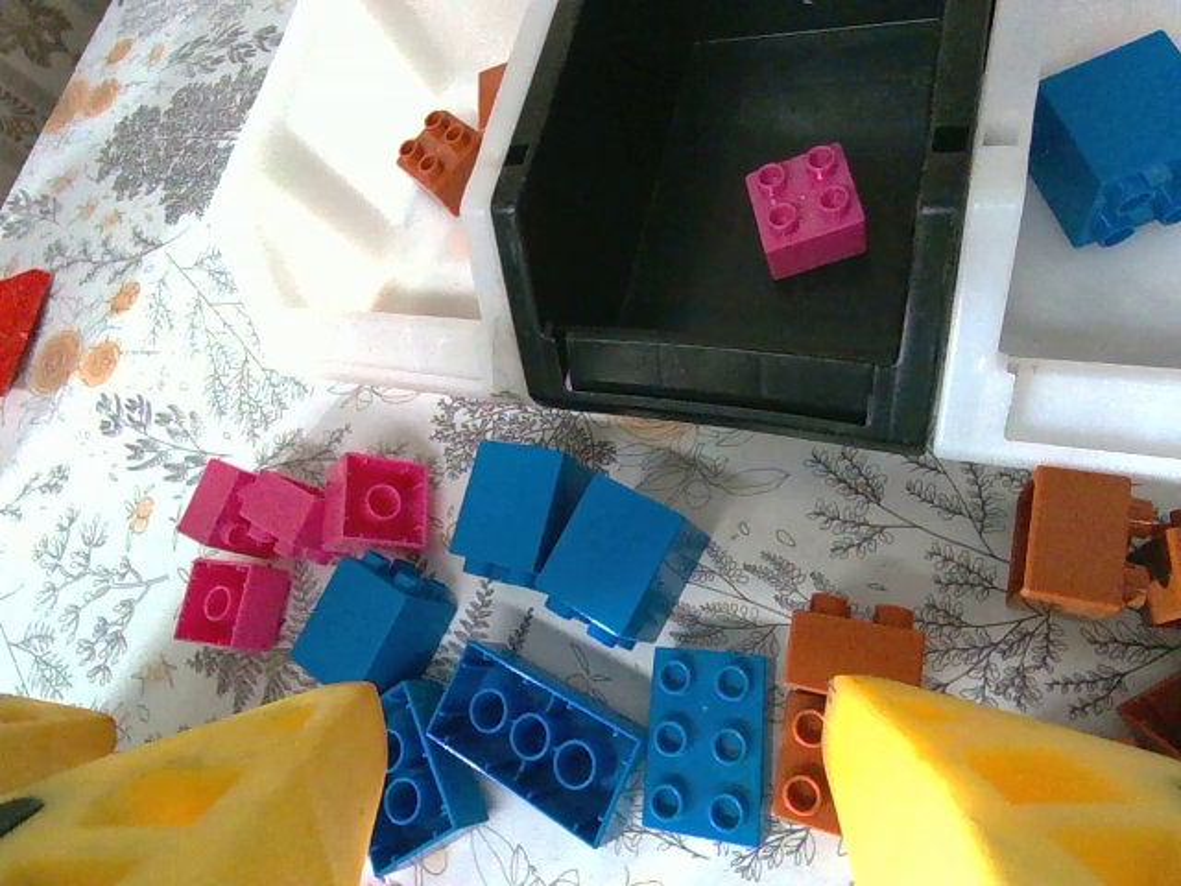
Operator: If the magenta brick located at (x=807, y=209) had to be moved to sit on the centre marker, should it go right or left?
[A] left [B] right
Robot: A
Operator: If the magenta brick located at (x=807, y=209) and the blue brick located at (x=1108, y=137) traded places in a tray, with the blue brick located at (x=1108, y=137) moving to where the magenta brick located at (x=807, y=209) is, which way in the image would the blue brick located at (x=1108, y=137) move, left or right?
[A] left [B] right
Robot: A
